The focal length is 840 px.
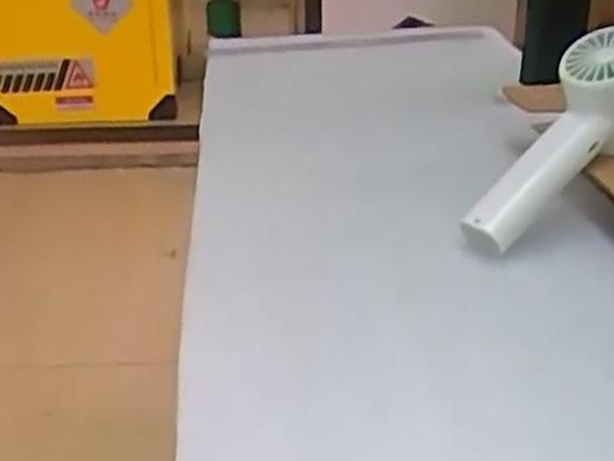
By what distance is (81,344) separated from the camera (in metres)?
1.59

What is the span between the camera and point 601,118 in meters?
0.53

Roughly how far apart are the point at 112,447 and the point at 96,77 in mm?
915

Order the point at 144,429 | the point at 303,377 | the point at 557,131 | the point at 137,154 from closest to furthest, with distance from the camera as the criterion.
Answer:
the point at 557,131 < the point at 303,377 < the point at 144,429 < the point at 137,154

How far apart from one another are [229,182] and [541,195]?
618mm

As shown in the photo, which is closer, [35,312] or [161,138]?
[35,312]

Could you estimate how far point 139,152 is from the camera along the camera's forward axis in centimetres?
221.8

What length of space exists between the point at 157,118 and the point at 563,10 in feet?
5.07

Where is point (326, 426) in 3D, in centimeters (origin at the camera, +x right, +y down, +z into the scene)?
(2.4, 24.8, 106.2)

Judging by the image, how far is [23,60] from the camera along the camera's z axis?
1.96m

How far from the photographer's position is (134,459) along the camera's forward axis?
1562 millimetres

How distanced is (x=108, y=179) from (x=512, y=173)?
1.79 meters

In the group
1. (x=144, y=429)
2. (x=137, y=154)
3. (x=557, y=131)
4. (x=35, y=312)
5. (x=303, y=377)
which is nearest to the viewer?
(x=557, y=131)

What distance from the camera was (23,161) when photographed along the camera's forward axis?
82.45 inches

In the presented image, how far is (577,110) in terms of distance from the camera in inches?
20.96

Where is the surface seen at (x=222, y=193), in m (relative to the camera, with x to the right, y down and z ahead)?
(-0.107, -0.047, 1.074)

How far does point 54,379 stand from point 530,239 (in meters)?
1.23

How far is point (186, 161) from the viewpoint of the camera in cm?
230.1

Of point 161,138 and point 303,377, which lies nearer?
point 303,377

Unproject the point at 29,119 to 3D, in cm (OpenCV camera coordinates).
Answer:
(-67.1, -26.9, 205.1)

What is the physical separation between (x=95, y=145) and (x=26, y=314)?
2.016ft

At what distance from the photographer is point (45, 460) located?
1.60 meters

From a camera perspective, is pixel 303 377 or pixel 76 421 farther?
pixel 76 421
